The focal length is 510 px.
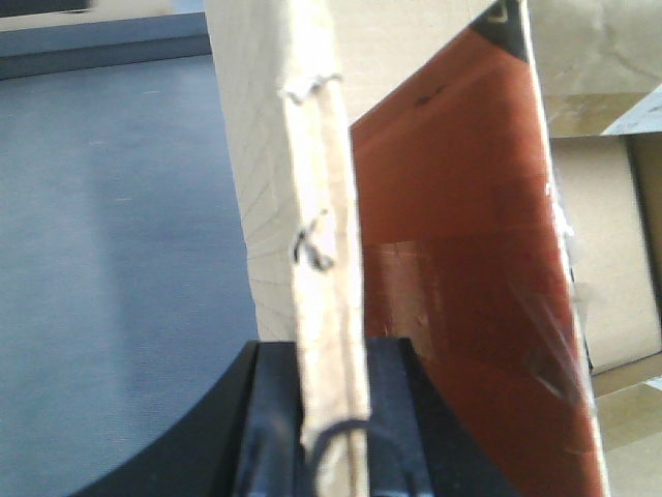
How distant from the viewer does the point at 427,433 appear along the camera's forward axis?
0.08 meters

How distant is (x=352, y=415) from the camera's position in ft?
0.26

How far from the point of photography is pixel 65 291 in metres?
0.55

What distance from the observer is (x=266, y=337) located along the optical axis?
18.0cm

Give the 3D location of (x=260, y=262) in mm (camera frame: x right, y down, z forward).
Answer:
(-19, 12, 165)

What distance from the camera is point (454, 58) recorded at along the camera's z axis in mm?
128

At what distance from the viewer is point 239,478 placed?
7.3 centimetres

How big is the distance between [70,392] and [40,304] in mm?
104

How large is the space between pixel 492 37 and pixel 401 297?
4.23 inches

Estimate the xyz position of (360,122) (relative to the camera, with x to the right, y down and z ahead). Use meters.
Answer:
(0.016, -0.040, 0.195)

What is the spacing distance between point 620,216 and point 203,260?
431mm

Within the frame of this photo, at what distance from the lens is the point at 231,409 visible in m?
0.08

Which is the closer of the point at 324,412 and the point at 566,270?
the point at 324,412

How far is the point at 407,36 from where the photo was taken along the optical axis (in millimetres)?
280

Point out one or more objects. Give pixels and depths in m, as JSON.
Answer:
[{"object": "cardboard box", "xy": [311, 155], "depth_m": 0.081}, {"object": "reddish-brown panel", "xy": [455, 260], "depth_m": 0.146}]

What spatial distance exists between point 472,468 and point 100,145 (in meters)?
0.72

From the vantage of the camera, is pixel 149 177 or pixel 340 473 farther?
pixel 149 177

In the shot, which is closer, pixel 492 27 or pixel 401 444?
pixel 401 444
